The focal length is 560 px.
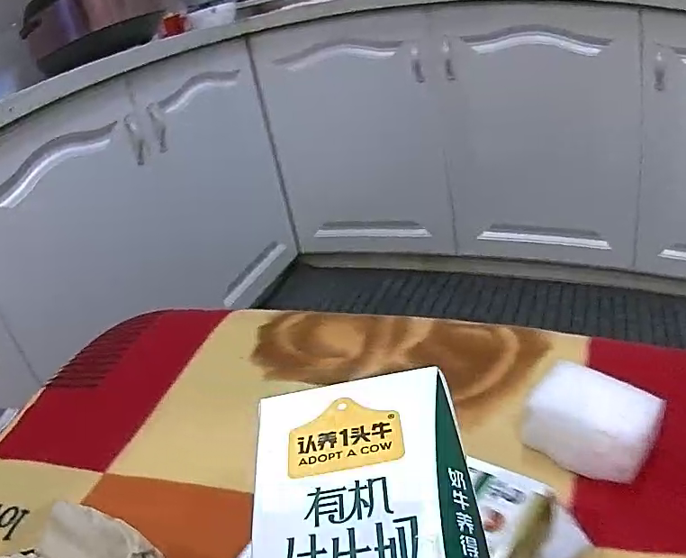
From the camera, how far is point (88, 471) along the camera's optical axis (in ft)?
1.00

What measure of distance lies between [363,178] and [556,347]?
116.4cm

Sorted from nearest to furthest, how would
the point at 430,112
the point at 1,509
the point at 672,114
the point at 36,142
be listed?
1. the point at 1,509
2. the point at 36,142
3. the point at 672,114
4. the point at 430,112

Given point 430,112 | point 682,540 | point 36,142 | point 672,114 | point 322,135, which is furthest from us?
point 322,135

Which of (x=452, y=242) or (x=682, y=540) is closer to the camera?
(x=682, y=540)

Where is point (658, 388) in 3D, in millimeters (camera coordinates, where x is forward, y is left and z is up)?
(271, -176, -51)

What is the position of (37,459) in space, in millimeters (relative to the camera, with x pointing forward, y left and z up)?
(327, 213, -109)

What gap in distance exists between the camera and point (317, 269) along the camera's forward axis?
1.62m

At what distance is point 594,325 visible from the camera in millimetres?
1180

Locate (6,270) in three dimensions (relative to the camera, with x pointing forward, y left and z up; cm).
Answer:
(75.3, 51.3, 4.9)

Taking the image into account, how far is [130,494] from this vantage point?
27.9cm

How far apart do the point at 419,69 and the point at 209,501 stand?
3.825 feet

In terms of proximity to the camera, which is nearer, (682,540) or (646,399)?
(682,540)

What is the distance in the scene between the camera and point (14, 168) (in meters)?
0.77

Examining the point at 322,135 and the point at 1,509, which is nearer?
the point at 1,509

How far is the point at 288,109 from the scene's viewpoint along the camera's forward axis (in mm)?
1404

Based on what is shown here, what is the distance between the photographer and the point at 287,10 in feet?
4.07

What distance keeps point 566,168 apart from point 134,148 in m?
0.92

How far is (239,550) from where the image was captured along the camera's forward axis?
230 millimetres

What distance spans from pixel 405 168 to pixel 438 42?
1.108 feet

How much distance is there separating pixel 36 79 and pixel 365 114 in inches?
32.29

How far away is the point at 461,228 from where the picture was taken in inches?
55.36

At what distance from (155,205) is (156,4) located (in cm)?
48.9
